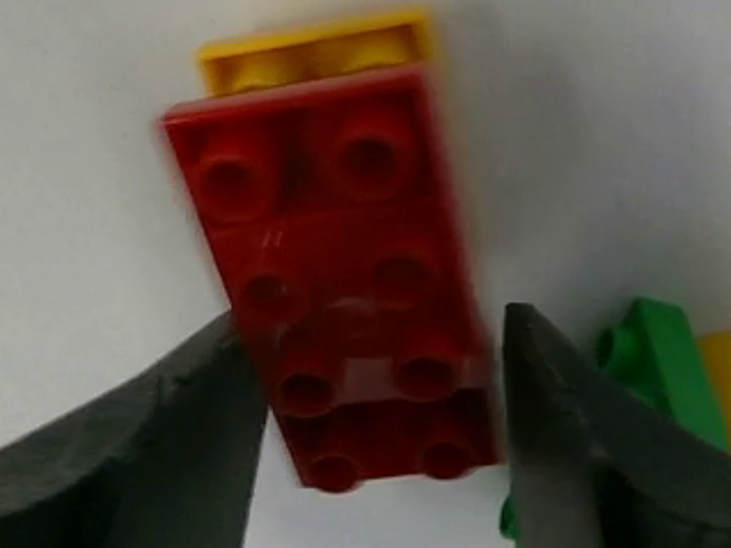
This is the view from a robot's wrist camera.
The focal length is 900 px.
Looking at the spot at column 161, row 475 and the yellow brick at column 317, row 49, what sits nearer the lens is the spot at column 161, row 475.
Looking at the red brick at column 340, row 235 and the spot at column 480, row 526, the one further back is the spot at column 480, row 526.
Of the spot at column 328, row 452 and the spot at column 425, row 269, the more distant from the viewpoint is the spot at column 328, row 452.
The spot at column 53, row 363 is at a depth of 7.1 inches.
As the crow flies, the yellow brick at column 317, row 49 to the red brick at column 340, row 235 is 1.2 inches.
